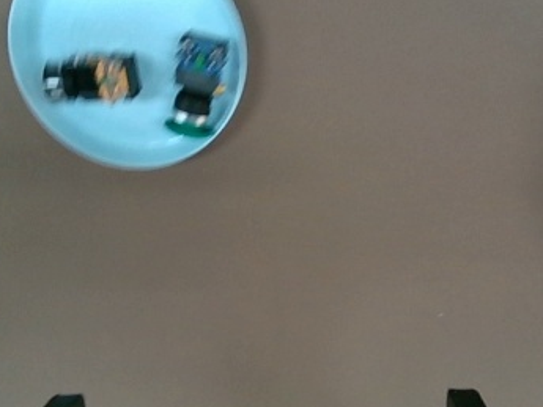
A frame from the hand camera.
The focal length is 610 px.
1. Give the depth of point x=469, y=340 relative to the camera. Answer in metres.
0.571 metres
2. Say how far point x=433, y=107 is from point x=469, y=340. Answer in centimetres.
23.2 centimetres
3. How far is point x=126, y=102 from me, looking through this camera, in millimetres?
503 millimetres
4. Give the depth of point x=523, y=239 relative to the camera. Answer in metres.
0.523 metres
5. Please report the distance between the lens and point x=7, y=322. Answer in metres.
0.613 metres
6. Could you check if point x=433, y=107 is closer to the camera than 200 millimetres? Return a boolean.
False
